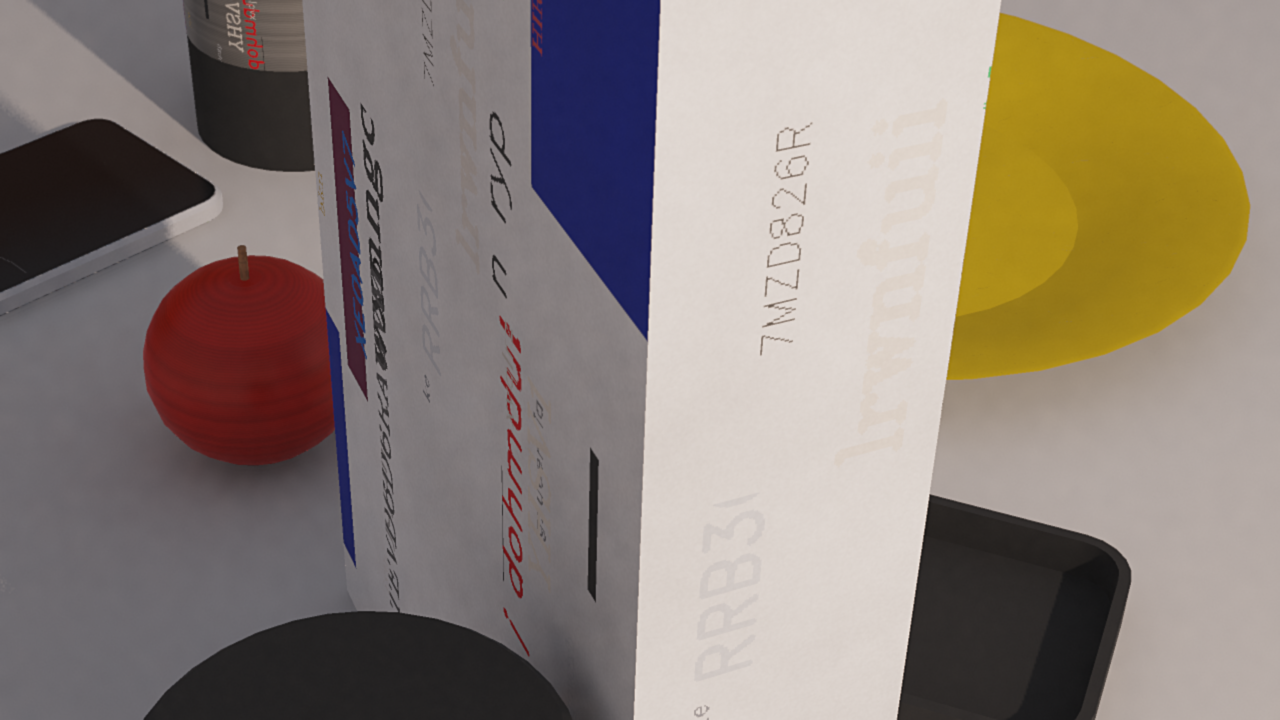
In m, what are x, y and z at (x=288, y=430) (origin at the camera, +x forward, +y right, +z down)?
(0.568, -0.097, 0.020)

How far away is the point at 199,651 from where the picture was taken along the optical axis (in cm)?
53.2

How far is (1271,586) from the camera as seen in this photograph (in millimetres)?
564

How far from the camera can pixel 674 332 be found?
0.975 feet

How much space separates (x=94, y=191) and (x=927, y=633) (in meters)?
0.330

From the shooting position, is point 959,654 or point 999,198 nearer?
point 959,654

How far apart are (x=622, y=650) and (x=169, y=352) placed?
0.262 meters

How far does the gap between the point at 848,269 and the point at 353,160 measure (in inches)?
6.46

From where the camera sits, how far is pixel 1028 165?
28.95 inches

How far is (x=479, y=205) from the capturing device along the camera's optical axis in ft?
1.177

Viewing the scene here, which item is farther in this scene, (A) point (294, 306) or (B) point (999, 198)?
(B) point (999, 198)

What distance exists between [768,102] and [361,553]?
0.888 ft

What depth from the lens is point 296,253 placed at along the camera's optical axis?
0.683 m

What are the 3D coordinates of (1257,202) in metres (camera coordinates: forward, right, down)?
(0.727, 0.219, -0.056)

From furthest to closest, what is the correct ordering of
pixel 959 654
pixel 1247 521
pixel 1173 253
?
pixel 1173 253 > pixel 1247 521 > pixel 959 654

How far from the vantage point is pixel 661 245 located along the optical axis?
28.7 centimetres

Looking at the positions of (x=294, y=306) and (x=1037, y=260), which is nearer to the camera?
(x=294, y=306)

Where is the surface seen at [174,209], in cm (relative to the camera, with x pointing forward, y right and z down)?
(68.8, -15.6, -5.0)

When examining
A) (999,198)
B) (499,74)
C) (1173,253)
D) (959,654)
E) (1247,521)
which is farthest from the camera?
(999,198)

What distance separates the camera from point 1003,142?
2.454 ft

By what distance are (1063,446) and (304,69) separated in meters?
0.286

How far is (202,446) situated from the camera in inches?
22.52

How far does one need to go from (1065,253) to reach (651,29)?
443 mm
